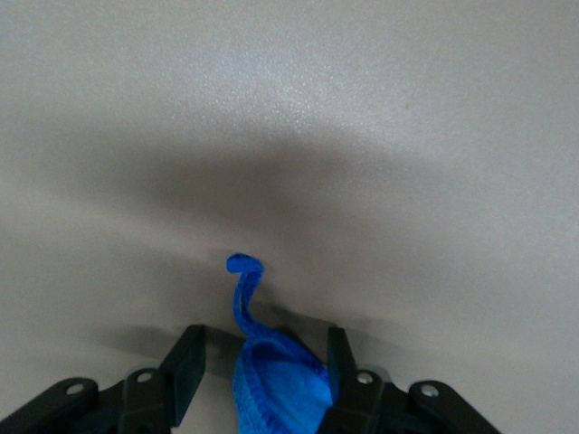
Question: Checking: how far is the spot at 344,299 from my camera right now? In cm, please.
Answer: approx. 15.2 cm

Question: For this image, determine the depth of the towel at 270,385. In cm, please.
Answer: approx. 13.9 cm

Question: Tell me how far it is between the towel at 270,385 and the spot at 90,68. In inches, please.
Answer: approx. 5.5 in

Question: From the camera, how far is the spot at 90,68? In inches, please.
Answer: approx. 5.0 in

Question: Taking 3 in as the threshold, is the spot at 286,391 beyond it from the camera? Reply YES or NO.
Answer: YES

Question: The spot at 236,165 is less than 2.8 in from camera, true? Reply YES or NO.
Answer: NO

